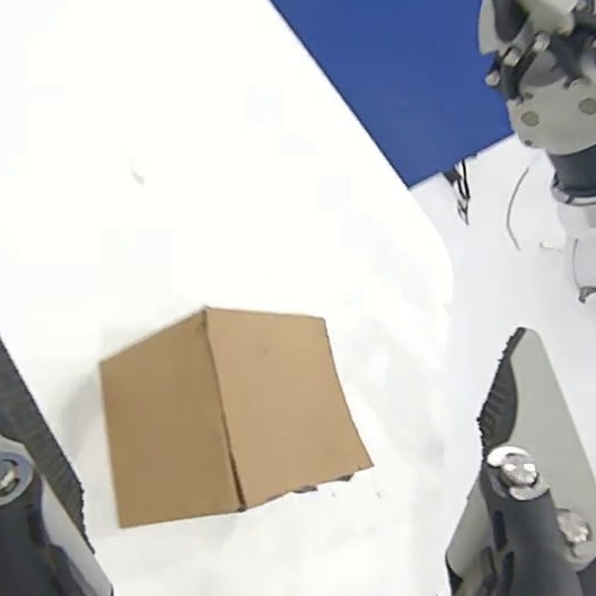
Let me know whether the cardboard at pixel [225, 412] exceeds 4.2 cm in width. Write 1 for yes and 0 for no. 1
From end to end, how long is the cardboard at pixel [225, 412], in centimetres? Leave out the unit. 10.8
